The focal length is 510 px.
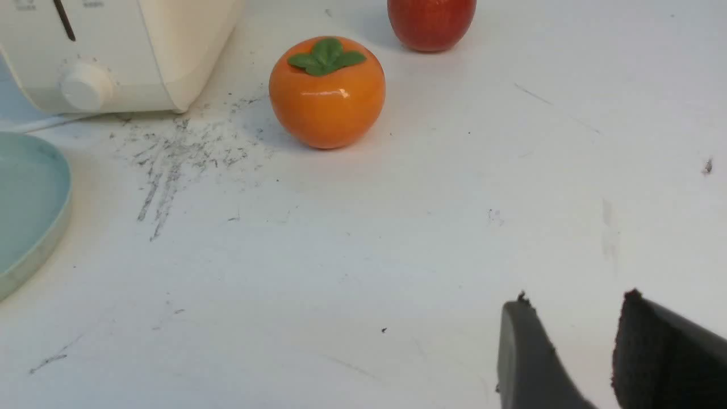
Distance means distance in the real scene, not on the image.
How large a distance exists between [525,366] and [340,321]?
0.609 feet

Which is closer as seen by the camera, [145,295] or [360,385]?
[360,385]

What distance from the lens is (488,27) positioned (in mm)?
523

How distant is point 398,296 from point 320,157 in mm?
137

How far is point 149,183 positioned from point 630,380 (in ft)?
1.078

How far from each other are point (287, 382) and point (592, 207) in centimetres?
21.0

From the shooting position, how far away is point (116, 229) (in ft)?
1.054

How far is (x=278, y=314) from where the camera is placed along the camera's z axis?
0.268 m

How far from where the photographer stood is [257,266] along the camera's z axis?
0.294 meters

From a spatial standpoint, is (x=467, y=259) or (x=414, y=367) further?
(x=467, y=259)

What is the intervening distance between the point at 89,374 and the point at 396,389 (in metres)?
0.146

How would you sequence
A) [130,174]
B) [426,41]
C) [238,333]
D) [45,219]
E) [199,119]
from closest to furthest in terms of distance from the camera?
[238,333]
[45,219]
[130,174]
[199,119]
[426,41]

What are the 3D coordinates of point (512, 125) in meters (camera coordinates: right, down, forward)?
(0.104, -0.066, 0.389)

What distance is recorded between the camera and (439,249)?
0.298 metres

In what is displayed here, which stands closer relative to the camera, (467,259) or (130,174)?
(467,259)

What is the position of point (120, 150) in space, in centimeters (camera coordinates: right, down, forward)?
(-18.9, -4.7, 38.5)

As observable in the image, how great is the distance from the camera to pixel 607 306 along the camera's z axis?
0.264m

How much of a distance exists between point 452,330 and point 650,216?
0.492ft

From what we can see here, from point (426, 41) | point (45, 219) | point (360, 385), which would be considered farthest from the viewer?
point (426, 41)

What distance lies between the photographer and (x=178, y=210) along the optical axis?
33.2cm

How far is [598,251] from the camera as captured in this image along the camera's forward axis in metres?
0.292

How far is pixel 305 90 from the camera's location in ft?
1.107

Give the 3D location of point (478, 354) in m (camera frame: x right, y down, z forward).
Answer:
(0.050, 0.067, 0.247)
